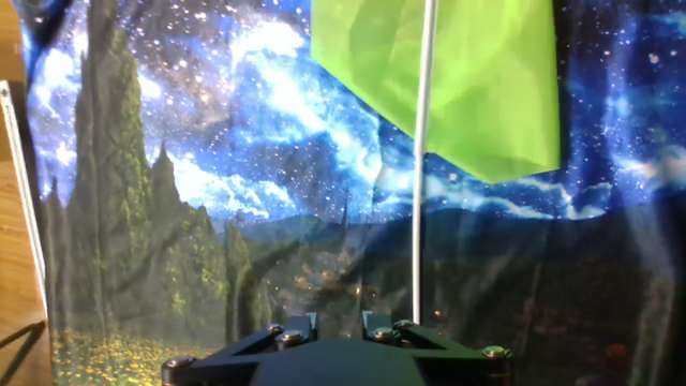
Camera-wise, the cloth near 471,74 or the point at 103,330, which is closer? The cloth near 471,74
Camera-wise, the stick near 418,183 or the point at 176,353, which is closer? The stick near 418,183
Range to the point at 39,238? Approximately 80.1cm
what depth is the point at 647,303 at Approximately 53.9cm
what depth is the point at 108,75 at Approximately 68.7cm
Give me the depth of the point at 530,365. Approximately 59.0cm
